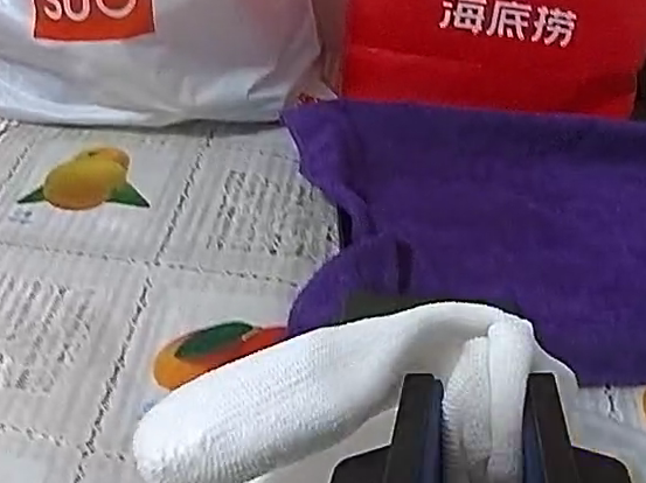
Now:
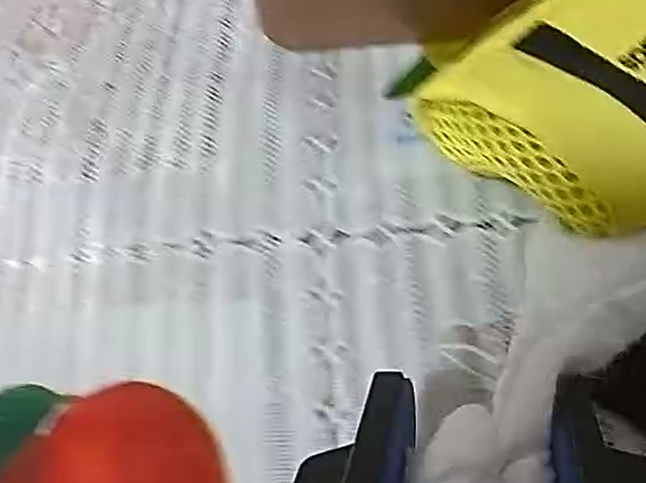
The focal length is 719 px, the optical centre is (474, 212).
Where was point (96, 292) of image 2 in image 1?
out of view
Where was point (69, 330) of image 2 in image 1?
out of view
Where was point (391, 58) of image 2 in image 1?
out of view
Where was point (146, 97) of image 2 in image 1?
out of view
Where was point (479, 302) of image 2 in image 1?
out of view
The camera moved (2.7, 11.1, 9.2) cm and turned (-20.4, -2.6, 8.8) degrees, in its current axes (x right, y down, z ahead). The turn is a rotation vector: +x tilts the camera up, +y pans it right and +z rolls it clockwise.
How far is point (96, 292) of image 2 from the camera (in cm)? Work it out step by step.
Same point in image 1: out of view, so can't triangulate
Depth by eye ~ 14.5 cm
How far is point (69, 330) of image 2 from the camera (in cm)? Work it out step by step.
Same point in image 1: out of view, so can't triangulate
Depth by eye ~ 13.9 cm
